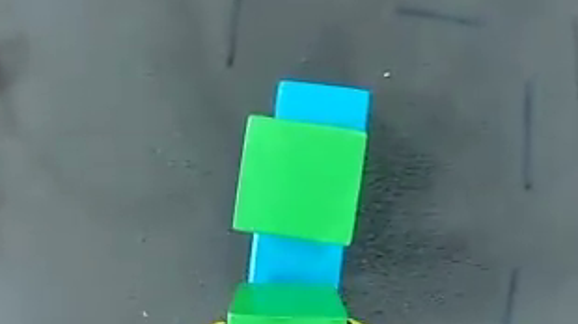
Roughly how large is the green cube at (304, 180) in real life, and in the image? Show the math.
Real size: about 3.0 cm
Edges: (241, 171), (359, 188)
Apparent size = sqrt((359 - 241)^2 + (188 - 171)^2) = 119 px
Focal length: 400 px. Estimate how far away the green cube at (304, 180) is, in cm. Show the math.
Depth = focal length * real size / apparent size = 400 * 3.0 / 119 = 10.1 cm
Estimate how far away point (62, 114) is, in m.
0.16
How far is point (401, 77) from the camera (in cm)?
15.3
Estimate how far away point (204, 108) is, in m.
0.16
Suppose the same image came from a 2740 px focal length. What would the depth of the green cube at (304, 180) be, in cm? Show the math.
Depth = focal length * real size / apparent size = 2740 * 3.0 / 119 = 69.1 cm
